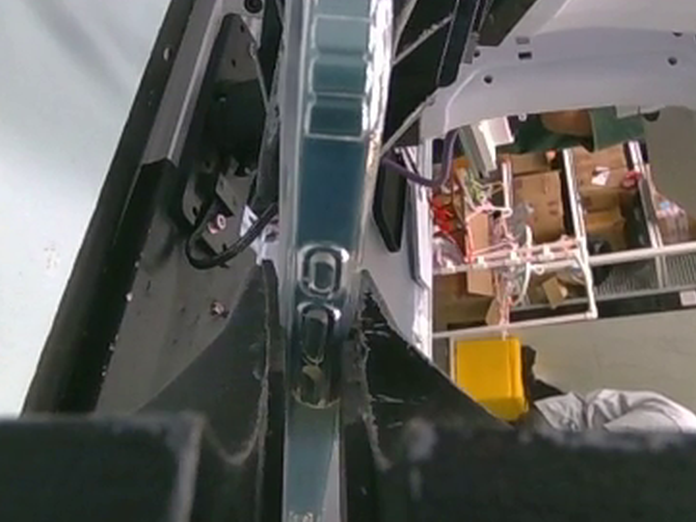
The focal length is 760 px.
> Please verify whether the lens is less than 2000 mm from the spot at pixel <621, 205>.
No
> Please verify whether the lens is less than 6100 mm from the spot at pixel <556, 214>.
Yes
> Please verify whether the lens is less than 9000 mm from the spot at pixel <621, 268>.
Yes
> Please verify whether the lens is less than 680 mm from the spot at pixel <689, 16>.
Yes
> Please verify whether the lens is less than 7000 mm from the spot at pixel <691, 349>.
Yes
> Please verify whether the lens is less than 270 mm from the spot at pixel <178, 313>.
No
